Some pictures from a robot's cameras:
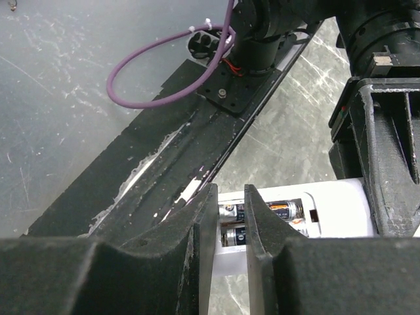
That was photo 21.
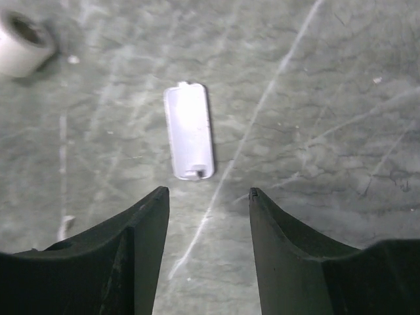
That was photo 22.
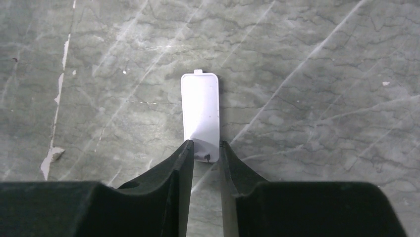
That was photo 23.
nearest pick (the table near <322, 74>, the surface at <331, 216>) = the surface at <331, 216>
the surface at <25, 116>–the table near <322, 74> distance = 8 inches
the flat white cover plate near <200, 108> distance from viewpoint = 6 inches
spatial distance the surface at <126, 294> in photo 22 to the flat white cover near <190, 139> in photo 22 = 5 inches
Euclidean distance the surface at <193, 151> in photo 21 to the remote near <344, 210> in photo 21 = 9 inches
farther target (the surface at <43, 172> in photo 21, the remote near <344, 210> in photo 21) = the surface at <43, 172> in photo 21
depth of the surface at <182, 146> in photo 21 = 14 inches
